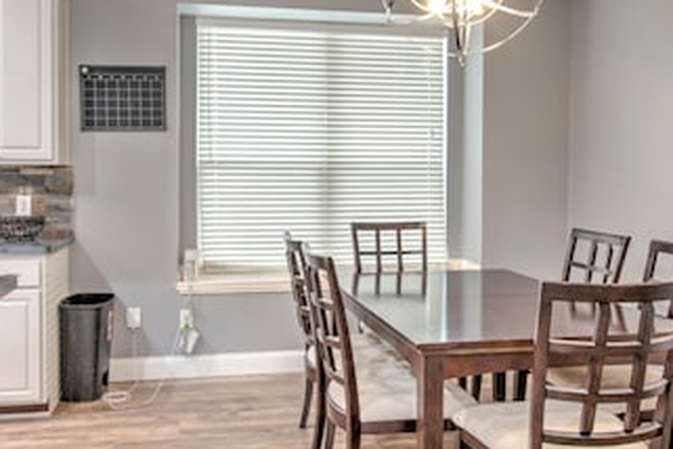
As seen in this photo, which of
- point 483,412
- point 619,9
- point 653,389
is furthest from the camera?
point 619,9

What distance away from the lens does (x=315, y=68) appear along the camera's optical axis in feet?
15.1

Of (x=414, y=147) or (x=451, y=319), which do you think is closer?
(x=451, y=319)

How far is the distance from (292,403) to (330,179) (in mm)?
1550

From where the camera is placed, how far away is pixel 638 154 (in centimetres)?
395

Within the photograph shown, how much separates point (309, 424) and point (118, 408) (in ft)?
3.47

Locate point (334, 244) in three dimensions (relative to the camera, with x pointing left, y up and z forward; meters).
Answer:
(0.01, -0.13, 4.72)

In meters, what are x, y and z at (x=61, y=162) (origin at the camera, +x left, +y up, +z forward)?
(1.50, 0.34, 3.93)

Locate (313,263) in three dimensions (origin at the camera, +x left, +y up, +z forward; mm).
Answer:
(79, -137, 2537)

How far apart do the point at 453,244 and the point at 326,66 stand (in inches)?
58.9

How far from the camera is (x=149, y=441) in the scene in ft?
10.8

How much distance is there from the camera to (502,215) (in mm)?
4597

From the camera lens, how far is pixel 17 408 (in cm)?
363

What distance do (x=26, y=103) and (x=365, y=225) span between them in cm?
189

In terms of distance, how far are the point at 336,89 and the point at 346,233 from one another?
963 millimetres

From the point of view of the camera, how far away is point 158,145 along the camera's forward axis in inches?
164

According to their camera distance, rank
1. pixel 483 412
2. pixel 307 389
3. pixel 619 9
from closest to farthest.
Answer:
pixel 483 412 < pixel 307 389 < pixel 619 9

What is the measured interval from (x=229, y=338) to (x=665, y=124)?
109 inches

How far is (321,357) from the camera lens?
270 cm

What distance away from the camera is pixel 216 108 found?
178 inches

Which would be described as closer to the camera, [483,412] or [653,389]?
[653,389]

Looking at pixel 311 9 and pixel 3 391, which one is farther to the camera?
pixel 311 9

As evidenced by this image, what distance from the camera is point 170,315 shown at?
4250 mm
